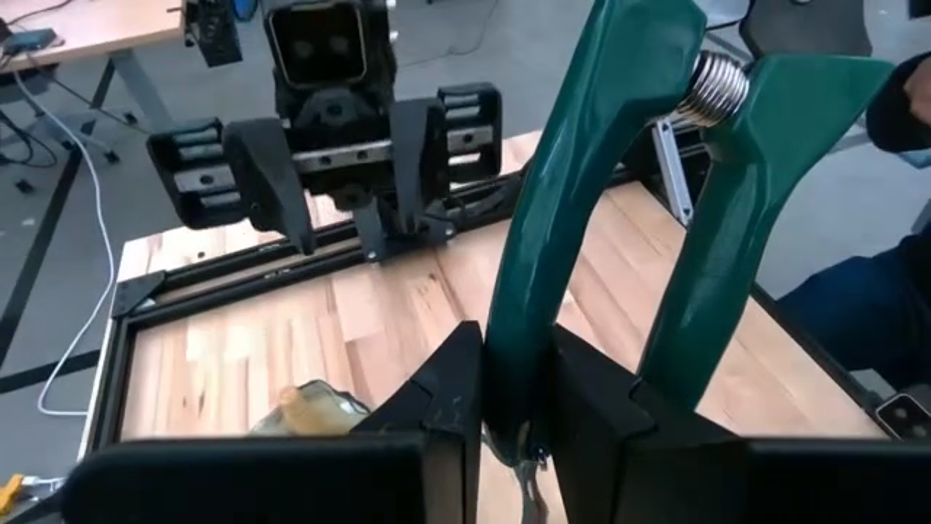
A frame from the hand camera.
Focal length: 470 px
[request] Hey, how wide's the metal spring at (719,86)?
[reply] Close to 1.0 cm.
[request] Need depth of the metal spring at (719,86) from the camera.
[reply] It's about 8.2 cm away.
